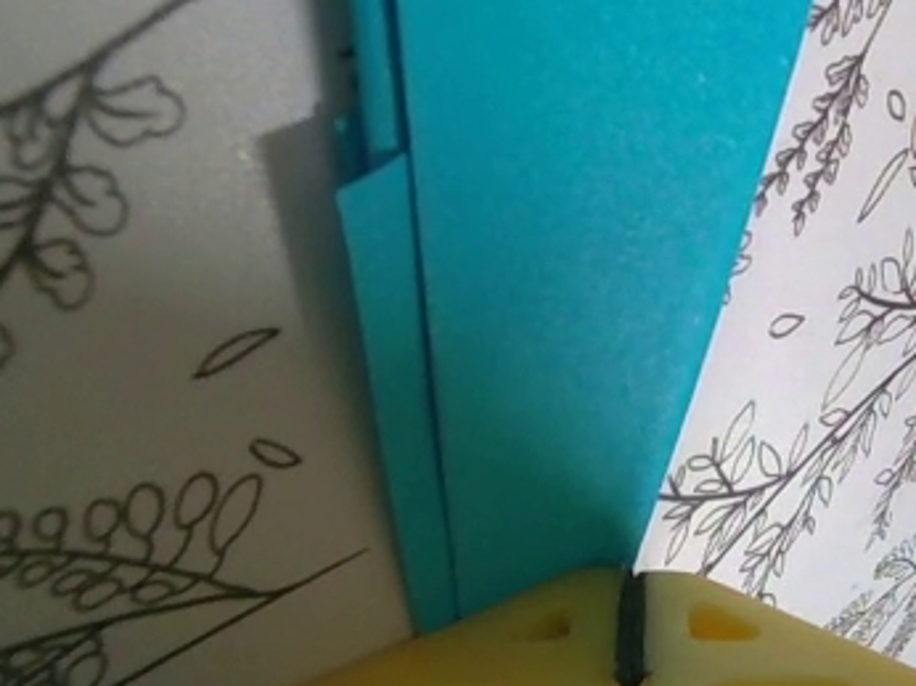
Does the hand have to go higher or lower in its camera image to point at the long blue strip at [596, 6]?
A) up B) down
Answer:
A)
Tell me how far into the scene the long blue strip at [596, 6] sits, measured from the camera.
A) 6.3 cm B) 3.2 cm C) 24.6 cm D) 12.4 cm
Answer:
A)
